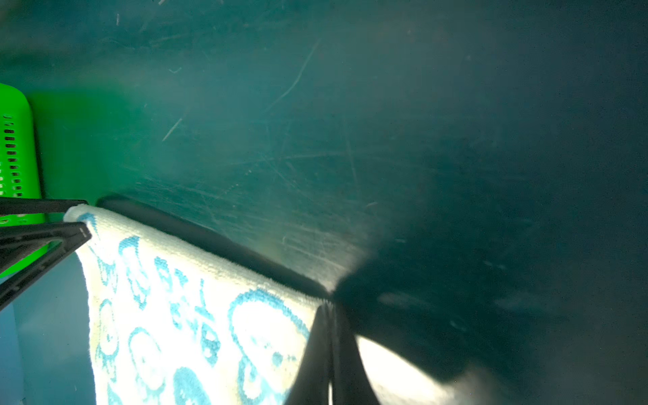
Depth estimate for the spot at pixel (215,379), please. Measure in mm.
around 127 millimeters
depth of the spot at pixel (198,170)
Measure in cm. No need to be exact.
around 13 centimeters
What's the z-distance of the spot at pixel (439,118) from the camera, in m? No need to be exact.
around 0.07 meters
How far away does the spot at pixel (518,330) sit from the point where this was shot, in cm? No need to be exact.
around 7 centimeters
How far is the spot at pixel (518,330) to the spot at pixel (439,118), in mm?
around 64 millimeters
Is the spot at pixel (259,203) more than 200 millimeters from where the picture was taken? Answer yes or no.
no
